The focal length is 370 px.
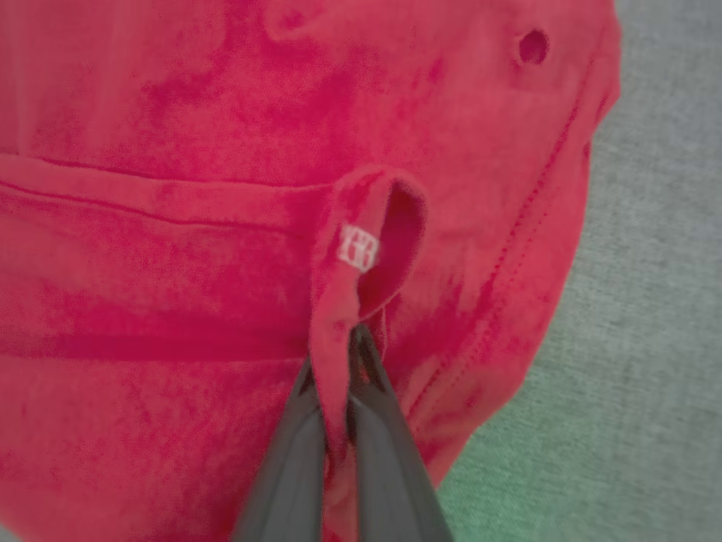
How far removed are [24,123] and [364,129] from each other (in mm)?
106

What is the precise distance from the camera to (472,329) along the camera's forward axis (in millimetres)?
99

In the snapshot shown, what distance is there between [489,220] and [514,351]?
35 millimetres

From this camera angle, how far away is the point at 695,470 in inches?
4.18

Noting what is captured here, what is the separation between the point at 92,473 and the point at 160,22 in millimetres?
133

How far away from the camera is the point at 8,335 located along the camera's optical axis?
0.100 meters

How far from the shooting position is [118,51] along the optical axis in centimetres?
10.6

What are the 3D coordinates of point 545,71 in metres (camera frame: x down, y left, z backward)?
(-0.055, -0.051, -0.105)

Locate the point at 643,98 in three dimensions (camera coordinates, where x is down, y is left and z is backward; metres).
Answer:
(-0.056, -0.091, -0.124)

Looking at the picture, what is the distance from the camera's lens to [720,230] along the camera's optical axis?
11.7cm

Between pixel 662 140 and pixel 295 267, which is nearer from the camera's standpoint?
pixel 295 267

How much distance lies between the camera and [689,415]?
108 mm

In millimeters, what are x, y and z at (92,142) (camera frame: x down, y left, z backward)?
(-39, 81, -104)

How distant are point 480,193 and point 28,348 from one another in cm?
13.7

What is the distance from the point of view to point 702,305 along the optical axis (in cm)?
11.3

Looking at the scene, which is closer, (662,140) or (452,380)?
(452,380)

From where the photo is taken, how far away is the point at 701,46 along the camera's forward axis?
12.9 cm

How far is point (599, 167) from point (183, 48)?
132mm

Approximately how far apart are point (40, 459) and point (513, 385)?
0.441 feet

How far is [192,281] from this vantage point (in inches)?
3.90
